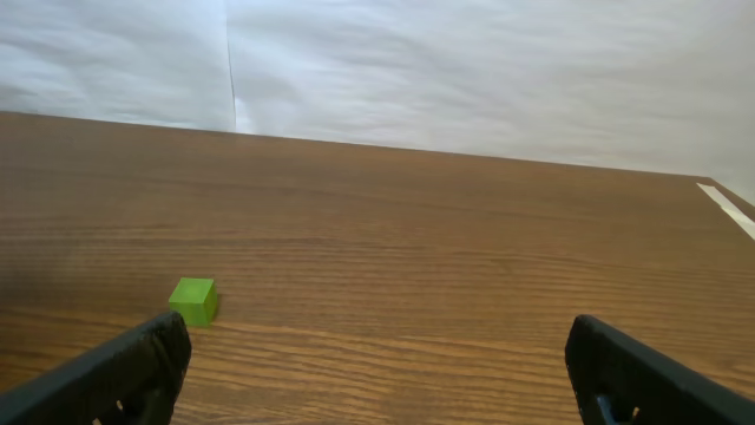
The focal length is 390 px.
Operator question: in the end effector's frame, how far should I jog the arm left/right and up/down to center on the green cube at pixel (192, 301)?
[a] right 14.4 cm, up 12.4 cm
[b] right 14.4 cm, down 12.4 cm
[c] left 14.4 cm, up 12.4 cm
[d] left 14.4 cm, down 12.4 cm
[d] left 14.4 cm, down 12.4 cm

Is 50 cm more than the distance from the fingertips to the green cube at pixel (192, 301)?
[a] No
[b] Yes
[b] Yes

